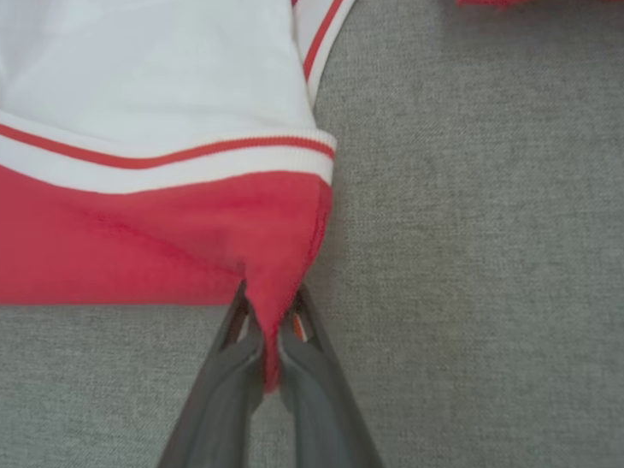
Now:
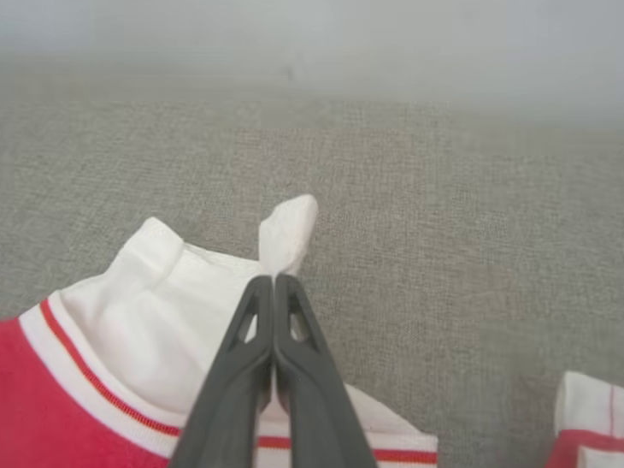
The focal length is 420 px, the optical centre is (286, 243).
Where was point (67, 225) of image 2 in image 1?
out of view
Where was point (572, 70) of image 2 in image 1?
out of view
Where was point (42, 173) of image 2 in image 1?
out of view
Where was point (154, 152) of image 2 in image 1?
out of view
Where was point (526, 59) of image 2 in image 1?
out of view
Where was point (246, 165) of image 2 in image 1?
out of view
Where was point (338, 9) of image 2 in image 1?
out of view
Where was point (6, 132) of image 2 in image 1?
out of view
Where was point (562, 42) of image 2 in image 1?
out of view
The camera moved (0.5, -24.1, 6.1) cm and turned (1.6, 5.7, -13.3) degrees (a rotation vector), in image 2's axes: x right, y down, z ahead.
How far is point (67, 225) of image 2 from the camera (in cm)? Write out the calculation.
Match in image 1: out of view, so can't triangulate
Estimated depth: about 19.4 cm
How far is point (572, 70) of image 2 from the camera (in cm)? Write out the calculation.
Match in image 1: out of view, so can't triangulate
Estimated depth: about 33.5 cm
